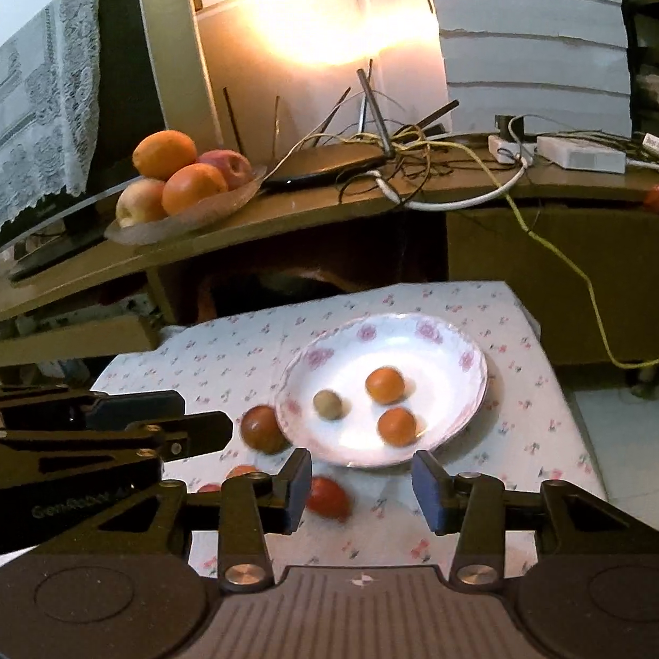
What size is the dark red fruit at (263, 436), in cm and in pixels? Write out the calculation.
Physical size ≈ 4.3 cm
Endpoints: (250, 409), (272, 454)
Size in the image = √((272 − 250)² + (454 − 409)²) = 50 px
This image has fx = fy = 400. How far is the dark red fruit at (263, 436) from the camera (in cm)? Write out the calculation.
Depth = focal length × physical size ÷ size in the image = 400 × 4.3 ÷ 50 = 34.4 cm
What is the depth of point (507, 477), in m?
0.267
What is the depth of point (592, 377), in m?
0.677
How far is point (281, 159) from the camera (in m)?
0.597
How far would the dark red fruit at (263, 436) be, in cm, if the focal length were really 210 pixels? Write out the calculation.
Depth = focal length × physical size ÷ size in the image = 210 × 4.3 ÷ 50 = 18.1 cm
